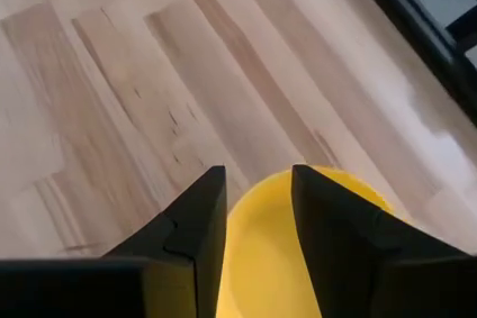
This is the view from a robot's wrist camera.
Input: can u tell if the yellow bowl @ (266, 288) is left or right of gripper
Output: Right.
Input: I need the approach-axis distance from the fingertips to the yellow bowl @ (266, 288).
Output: 0.086 metres.
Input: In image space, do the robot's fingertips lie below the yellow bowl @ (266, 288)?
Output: No.
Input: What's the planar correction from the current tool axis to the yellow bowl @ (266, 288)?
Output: Right 0.013 metres; down 0.131 metres.
